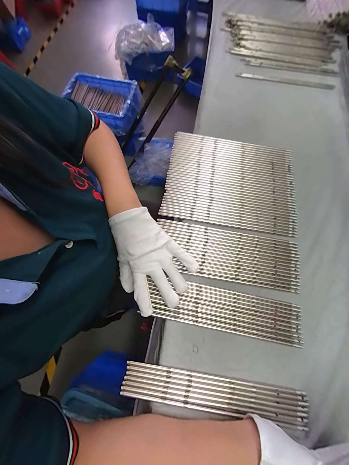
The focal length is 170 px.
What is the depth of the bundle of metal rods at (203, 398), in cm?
24.0
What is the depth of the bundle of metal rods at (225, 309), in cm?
27.6
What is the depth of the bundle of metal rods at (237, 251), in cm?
30.7
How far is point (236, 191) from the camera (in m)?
0.342
